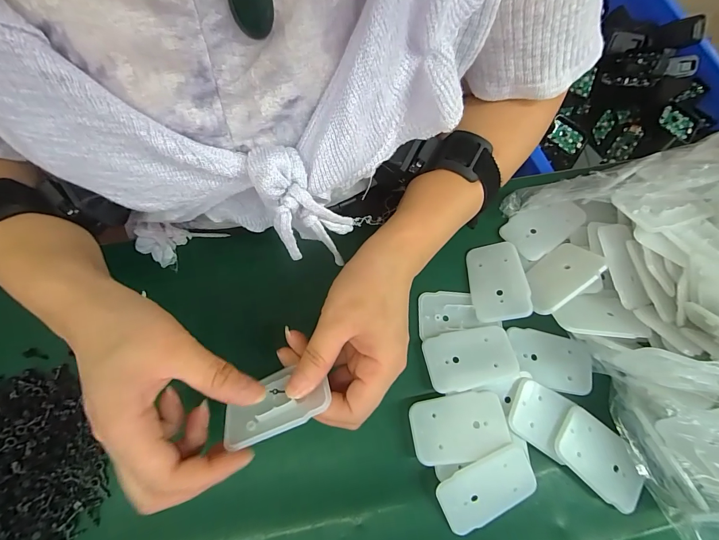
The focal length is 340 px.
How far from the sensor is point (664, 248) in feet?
0.805

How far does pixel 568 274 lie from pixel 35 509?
0.423 m

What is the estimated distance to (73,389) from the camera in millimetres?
266

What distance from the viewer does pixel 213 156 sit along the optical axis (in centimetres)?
16.4

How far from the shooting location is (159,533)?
0.235 m

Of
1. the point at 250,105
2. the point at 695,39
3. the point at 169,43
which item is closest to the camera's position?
the point at 169,43

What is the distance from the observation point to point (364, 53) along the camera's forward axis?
14.2cm

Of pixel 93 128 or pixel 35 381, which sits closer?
pixel 93 128

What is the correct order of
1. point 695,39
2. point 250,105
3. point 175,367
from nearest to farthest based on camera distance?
point 250,105, point 175,367, point 695,39

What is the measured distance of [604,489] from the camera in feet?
0.772

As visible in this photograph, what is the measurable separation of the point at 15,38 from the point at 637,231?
362mm

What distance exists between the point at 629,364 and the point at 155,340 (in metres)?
0.296

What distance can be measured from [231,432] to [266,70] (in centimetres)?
19.8

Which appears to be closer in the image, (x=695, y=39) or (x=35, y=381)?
(x=35, y=381)

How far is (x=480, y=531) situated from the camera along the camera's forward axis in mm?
236

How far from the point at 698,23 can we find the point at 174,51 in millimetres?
766

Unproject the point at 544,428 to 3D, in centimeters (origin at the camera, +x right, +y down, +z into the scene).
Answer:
(13.4, 11.5, 24.9)

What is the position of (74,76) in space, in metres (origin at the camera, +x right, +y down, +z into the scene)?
(-0.111, -0.076, 0.134)

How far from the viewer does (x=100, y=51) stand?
137 mm

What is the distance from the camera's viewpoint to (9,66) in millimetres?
131

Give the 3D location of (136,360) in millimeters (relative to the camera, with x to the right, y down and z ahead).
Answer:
(-117, 47, 180)

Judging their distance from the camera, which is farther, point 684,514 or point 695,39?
point 695,39

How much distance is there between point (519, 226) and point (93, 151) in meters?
0.312
